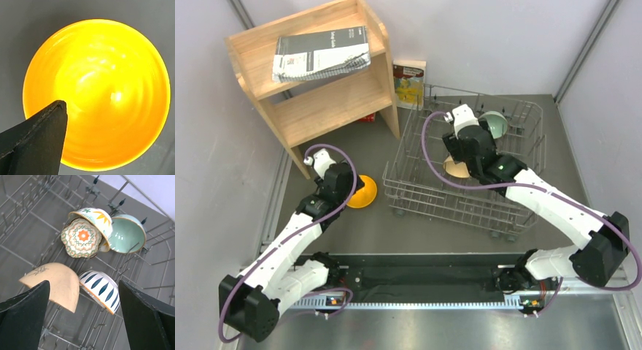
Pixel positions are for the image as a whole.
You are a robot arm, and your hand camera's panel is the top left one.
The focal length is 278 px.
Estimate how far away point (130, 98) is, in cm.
26.1
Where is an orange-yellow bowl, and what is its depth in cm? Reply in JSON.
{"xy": [96, 93], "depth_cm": 26.2}
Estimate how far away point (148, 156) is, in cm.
29.1
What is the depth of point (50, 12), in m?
0.27
